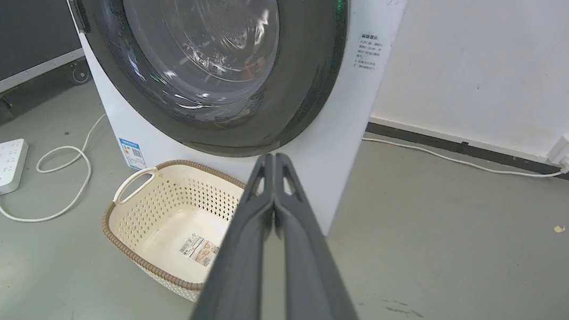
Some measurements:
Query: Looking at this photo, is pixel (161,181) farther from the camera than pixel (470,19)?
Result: No
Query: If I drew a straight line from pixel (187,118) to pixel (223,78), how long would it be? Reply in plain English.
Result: The Euclidean distance from pixel (187,118) to pixel (223,78) measures 10.5 cm.
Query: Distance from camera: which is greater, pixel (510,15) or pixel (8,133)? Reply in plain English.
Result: Out of pixel (510,15) and pixel (8,133), the one further from the camera is pixel (8,133).
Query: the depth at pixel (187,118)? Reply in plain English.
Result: Pixel (187,118) appears at a camera distance of 49.7 cm.
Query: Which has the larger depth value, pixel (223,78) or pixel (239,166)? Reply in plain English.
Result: Of the pair pixel (223,78) and pixel (239,166), the one farther out is pixel (239,166).
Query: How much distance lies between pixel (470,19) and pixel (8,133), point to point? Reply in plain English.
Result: The segment joining pixel (470,19) and pixel (8,133) has a length of 160.9 cm.
